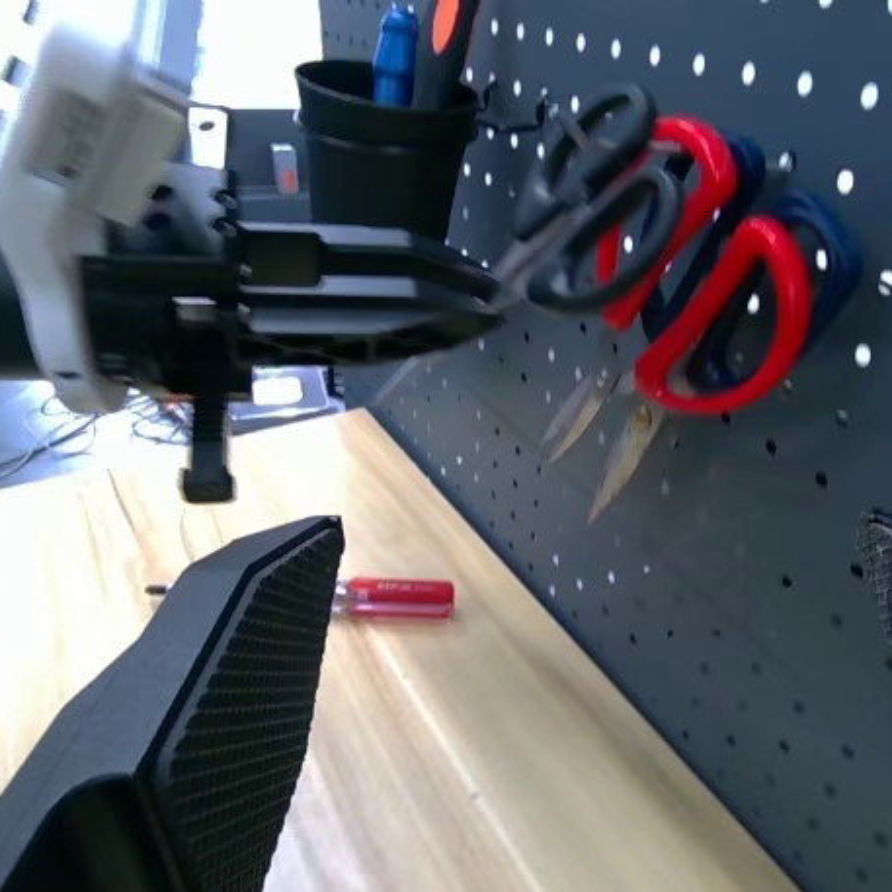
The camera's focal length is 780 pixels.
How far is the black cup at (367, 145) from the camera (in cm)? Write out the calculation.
Physical size ≈ 6.8 cm
Edge pixels: (306, 136), (462, 160)
Size in the image = √((462 - 306)² + (160 - 136)²) = 158 px
Depth = focal length · physical size / size in the image = 780 · 6.8 / 158 = 33.6 cm
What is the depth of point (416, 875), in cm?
32.7
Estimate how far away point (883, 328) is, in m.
0.219
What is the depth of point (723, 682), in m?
0.333
